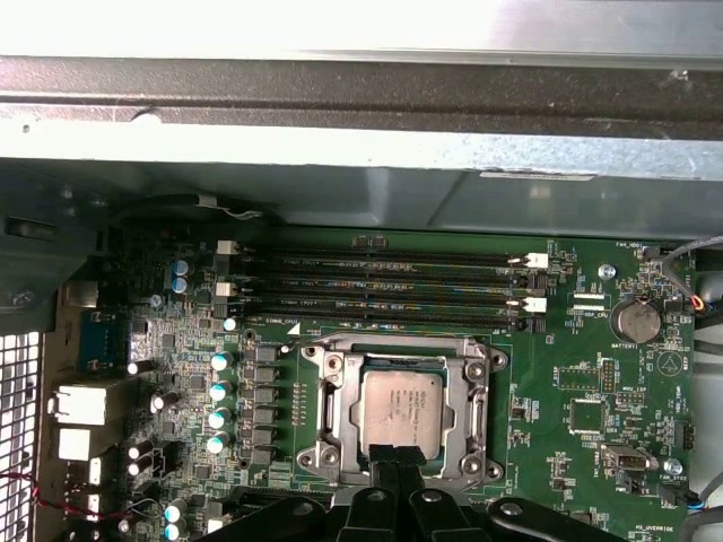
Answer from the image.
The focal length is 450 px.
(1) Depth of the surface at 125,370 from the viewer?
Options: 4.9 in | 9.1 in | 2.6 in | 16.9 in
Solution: 9.1 in
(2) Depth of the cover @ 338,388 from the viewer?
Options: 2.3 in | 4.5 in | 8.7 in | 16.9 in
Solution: 8.7 in
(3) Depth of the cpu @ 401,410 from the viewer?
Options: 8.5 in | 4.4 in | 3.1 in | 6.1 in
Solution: 8.5 in
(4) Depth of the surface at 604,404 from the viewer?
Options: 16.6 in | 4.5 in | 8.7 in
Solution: 8.7 in
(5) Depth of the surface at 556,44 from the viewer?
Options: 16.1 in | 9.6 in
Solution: 9.6 in
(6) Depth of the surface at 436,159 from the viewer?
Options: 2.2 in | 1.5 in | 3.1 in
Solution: 3.1 in
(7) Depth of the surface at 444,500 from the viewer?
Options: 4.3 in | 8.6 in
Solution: 4.3 in
